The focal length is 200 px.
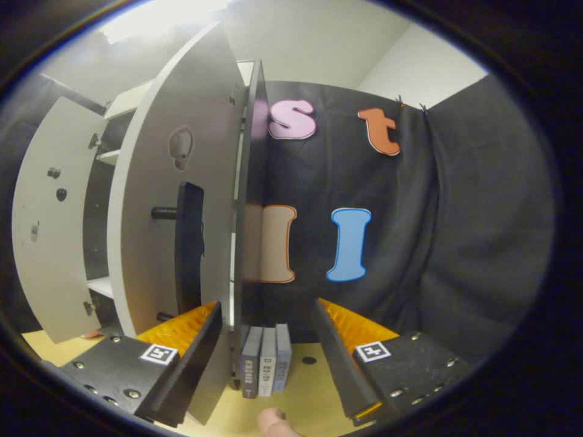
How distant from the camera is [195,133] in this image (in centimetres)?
18.4

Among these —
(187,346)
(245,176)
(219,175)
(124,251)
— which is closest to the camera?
(187,346)

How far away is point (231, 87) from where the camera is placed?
269 mm

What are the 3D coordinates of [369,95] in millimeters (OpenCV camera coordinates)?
(416, -689, 734)

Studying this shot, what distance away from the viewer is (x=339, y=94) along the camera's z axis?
715 mm

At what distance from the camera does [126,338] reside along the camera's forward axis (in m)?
0.054

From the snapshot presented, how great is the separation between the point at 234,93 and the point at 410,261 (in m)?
0.878

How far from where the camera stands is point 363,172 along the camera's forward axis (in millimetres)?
706

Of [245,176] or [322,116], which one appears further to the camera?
[322,116]

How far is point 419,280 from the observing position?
0.692 m

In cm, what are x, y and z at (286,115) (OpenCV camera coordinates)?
(-0.7, -46.7, 68.3)

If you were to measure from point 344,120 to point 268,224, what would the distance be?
0.576 meters

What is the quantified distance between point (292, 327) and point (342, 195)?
24.83 inches

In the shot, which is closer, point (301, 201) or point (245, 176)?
point (245, 176)

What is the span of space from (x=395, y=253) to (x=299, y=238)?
40.3 cm

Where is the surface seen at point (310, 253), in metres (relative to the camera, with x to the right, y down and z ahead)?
(0.069, 0.142, 0.690)

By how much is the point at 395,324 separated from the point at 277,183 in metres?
0.891

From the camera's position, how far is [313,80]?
1440mm

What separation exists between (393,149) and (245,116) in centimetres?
65.5

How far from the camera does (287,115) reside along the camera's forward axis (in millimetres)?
683

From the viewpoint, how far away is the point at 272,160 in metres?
0.672

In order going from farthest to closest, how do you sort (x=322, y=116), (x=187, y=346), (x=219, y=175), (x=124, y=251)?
(x=322, y=116) → (x=219, y=175) → (x=124, y=251) → (x=187, y=346)

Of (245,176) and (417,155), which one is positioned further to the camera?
(417,155)
